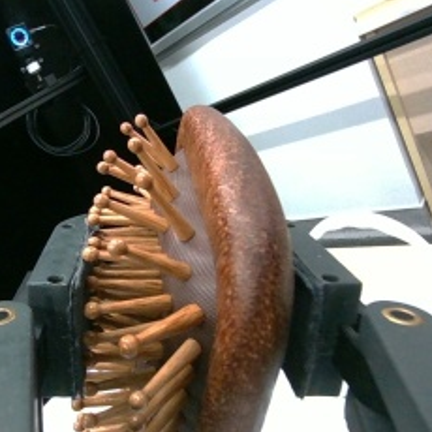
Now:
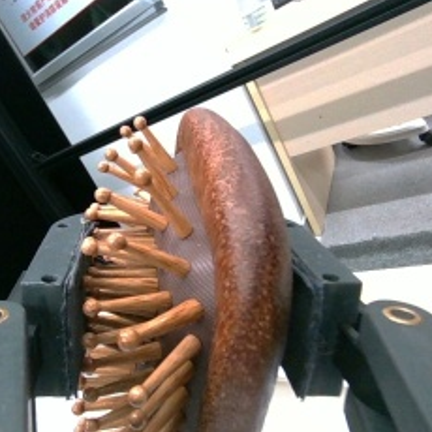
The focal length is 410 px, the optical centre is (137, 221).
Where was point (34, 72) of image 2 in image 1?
[153, 42]
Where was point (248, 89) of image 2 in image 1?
[376, 61]
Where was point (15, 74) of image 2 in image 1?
[136, 44]
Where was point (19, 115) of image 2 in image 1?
[137, 85]
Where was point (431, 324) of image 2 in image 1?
on the gripper
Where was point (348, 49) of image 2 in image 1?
out of view
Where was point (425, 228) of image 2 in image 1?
out of view
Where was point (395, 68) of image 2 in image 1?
out of view
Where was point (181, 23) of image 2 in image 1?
out of view
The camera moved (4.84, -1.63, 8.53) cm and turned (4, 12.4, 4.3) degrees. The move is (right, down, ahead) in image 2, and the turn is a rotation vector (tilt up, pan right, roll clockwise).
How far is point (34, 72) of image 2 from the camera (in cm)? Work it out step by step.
In image 1: (153, 42)
Lens distortion: small
Without the rotation = (153, 42) rotated by (-4, -12.4, -4.3) degrees = (52, 75)
Parallax in x = 52 - 34 = 18 px
Pixels from centre = 52 - 137 = -85 px
Depth = (focal length × move right - pixels from centre × move ahead) / parallax = (410 × 4.84 - (-85) × 8.53) / 18 = (1984.4 - (-725.05)) / 18 = 2709.45 / 18 = 150.5 cm
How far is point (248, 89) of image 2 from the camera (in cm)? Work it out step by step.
In image 1: (376, 61)
Lens distortion: small
Without the rotation = (376, 61) rotated by (-4, -12.4, -4.3) degrees = (255, 93)
Parallax in x = 255 - 248 = 7 px, too small to triangulate
Depth ≈ 124.9 cm
